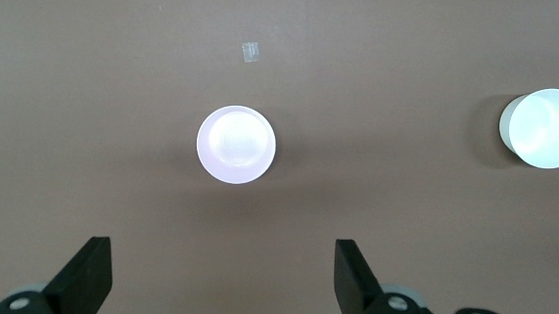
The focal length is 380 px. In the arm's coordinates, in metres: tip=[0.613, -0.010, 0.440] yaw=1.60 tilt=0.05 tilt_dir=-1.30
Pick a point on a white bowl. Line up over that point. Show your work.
White bowl: at (236, 143)
Going straight down, the gripper lands at: (254, 115)
Gap right in the picture ≈ -0.031 m
Gap up in the picture ≈ -0.046 m
Picture right, in the arm's axes = (cos(yaw), sin(yaw)) = (cos(1.60), sin(1.60)) = (-0.029, 1.000)
Picture up, in the arm's axes = (-sin(yaw), cos(yaw)) = (-1.000, -0.029)
Move = gap right × picture right + gap up × picture up = -0.031 × (-0.029, 1.000) + (-0.046) × (-1.000, -0.029) = (0.047, -0.030) m
Goal = tip + move = (0.613, -0.010) + (0.047, -0.030) = (0.660, -0.040) m
Length of the move = √(0.047² + (-0.030)²) = 0.056 m
Lined up before moving (within 0.02 m)? 0.056 ≥ 0.02, so no
